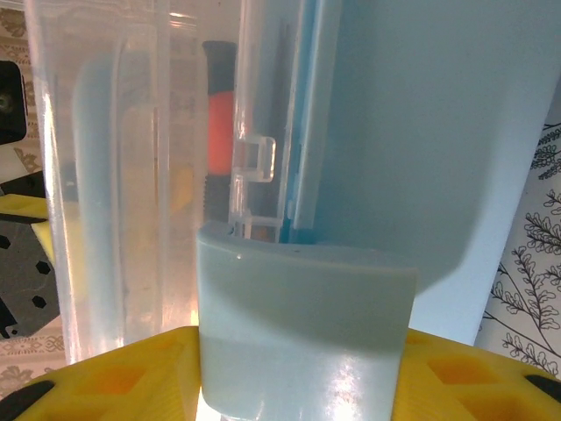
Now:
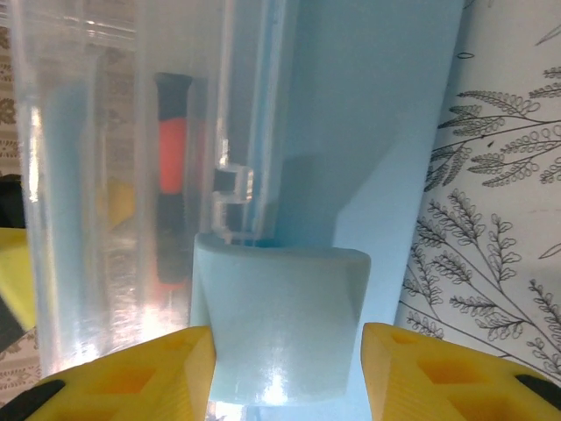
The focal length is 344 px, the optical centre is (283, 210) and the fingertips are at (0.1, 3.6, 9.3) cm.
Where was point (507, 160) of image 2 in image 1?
out of view
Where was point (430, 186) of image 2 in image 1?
[550, 172]
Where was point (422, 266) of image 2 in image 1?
[530, 277]
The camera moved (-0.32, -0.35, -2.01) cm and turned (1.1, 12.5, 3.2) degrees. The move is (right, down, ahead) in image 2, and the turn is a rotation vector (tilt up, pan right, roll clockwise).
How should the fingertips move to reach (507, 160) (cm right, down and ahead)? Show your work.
Same point in image 1: out of view, so can't triangulate
Estimated depth ≈ 11.4 cm
Right of the camera = (x - centre x) * depth / focal length = (507 - 283) * 11.4 / 344 = 7.4 cm
Down from the camera = (y - centre y) * depth / focal length = (160 - 210) * 11.4 / 344 = -1.7 cm
Offset = (right, down, depth) - fingertips = (7.4, -1.7, 11.4) - (0.1, 3.6, 9.3) = (7.3, -5.3, 2.1) cm
Would the fingertips close on that exact spot? no
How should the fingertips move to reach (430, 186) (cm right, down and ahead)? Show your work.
Same point in image 1: (550, 172)
Lens distortion: small
Corrected for the turn = (550, 172) rotated by (-1.1, -12.5, -3.2) degrees = (443, 172)
Shift in y = 172 - 186 = -14 px
Pixels from centre = 172 - 210 = -38 px
Depth = (focal length * move down - pixels from centre * move ahead) / shift = (344 * (-0.35) - (-38) * (-2.01)) / (-14) = (-120.4 - 76.38) / (-14) = -196.78 / (-14) = 14.1 cm
Right of the camera = (x - centre x) * depth / focal length = (430 - 283) * 14.1 / 344 = 6.0 cm
Down from the camera = (y - centre y) * depth / focal length = (186 - 210) * 14.1 / 344 = -1.0 cm
Offset = (right, down, depth) - fingertips = (6.0, -1.0, 14.1) - (0.1, 3.6, 9.3) = (5.9, -4.6, 4.8) cm
Would the fingertips close on that exact spot? no
